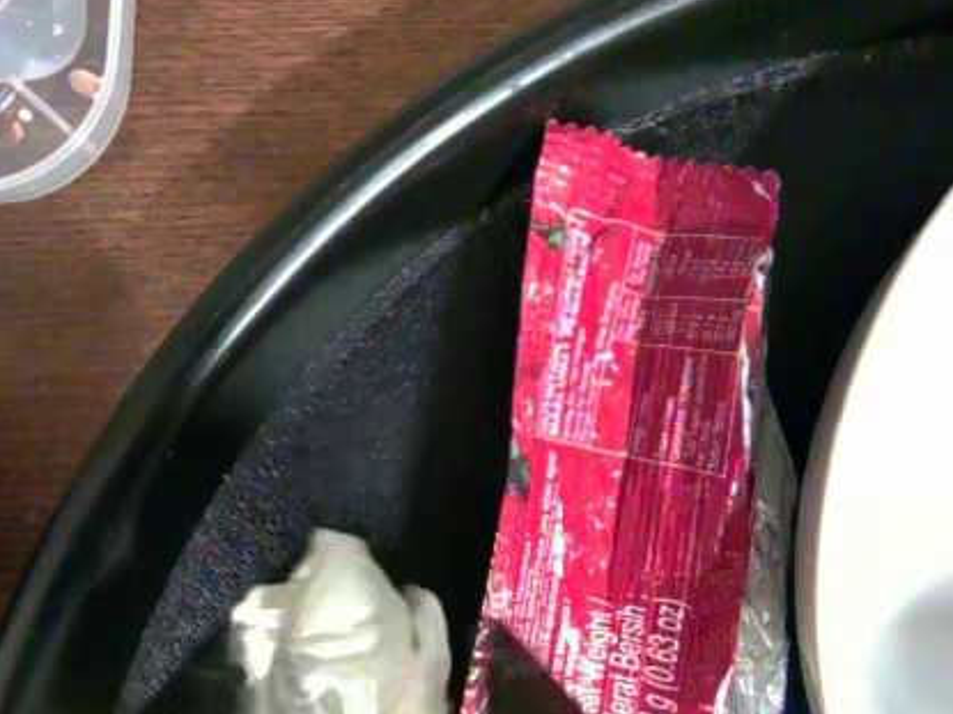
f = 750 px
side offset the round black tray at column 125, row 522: left: 4 cm
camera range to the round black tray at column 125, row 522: 11 cm
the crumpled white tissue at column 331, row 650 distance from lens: 10 cm
